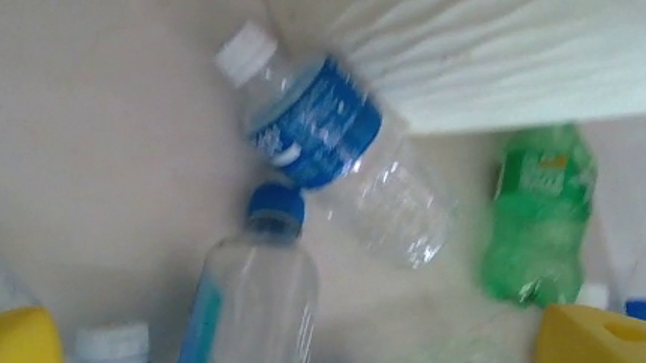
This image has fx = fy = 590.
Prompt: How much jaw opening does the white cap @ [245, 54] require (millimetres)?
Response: 21 mm.

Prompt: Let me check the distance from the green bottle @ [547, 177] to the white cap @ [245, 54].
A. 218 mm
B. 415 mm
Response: A

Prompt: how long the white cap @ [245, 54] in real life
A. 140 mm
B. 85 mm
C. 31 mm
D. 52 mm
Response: C

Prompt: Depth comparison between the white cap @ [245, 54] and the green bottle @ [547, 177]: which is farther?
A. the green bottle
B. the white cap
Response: A

